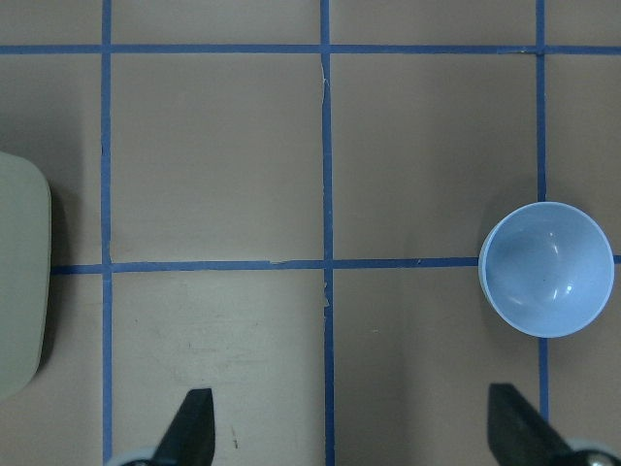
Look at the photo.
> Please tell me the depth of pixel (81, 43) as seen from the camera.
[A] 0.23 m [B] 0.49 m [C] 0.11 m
B
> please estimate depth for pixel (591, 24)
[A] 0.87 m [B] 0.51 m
B
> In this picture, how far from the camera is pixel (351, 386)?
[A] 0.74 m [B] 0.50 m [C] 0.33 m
B
